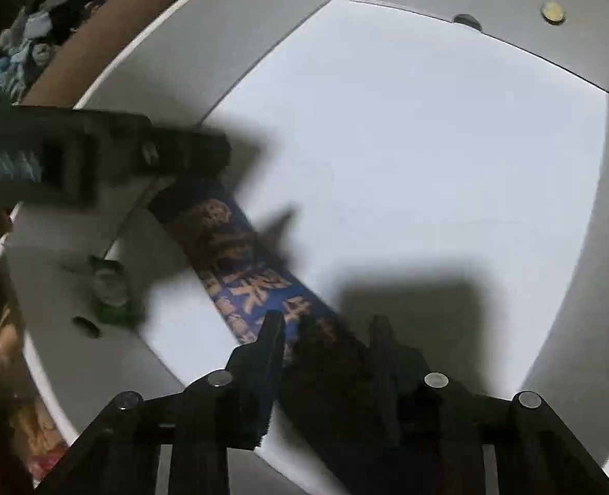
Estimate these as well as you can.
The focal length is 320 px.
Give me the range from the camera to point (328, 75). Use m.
roughly 0.222 meters

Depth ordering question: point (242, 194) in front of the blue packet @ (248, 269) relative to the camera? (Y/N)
N

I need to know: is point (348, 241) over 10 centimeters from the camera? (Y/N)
Y

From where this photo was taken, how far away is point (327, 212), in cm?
roughly 19.1 centimeters

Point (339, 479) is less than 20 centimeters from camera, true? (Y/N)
Y

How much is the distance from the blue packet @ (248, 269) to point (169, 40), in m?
roughly 0.172 meters

